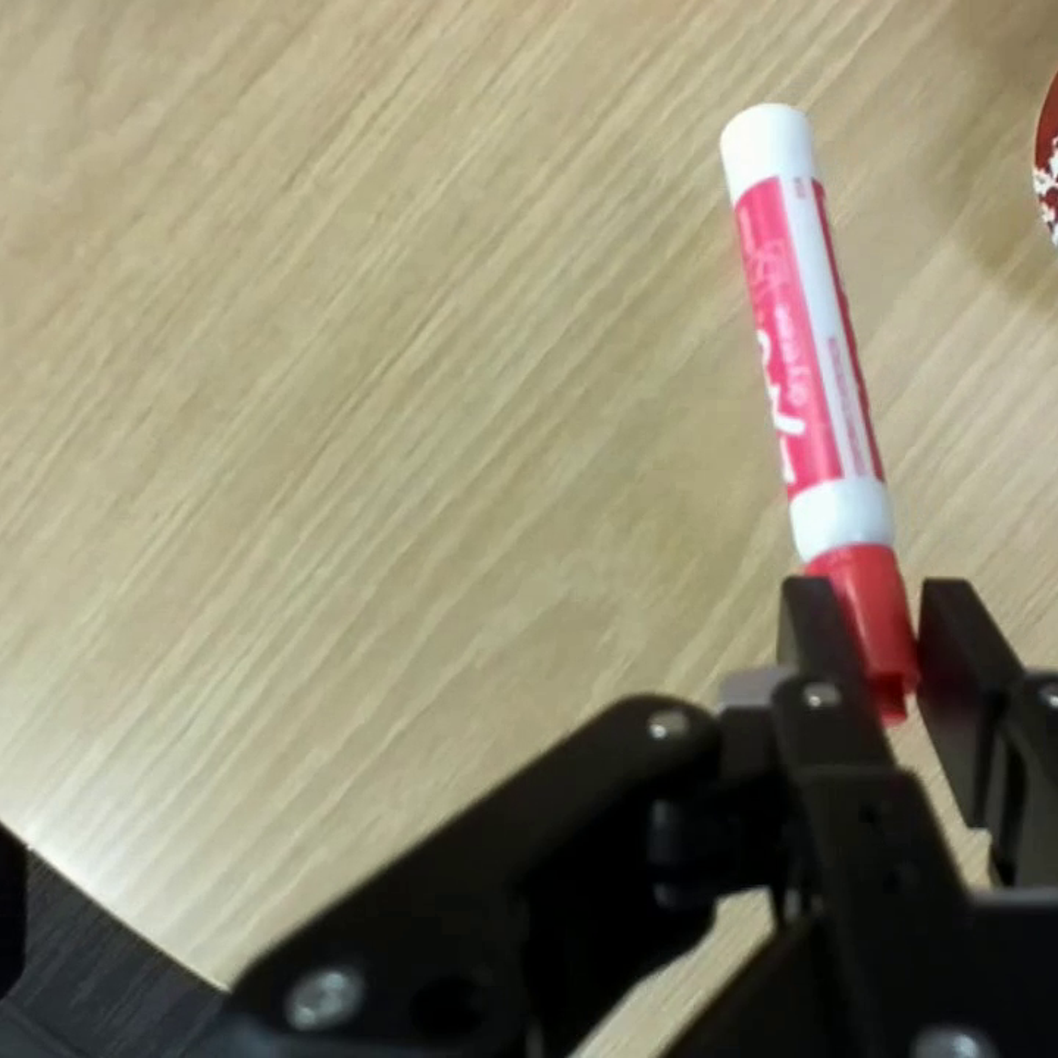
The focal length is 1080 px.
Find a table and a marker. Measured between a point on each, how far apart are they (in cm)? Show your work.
Table: pixel (246, 443), depth: about 31.1 cm
Marker: pixel (807, 338), depth: about 18.5 cm
Gap in the image plane: about 14.7 cm
Depth gap = 31.1 - 18.5 = 12.6 cm
Total distance = sqrt(gap in the image plane^2 + depth gap^2) = sqrt(14.7^2 + 12.6^2) = 19.4 cm
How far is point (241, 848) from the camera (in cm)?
32.7
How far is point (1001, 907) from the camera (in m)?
0.094
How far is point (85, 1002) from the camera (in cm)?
119.0
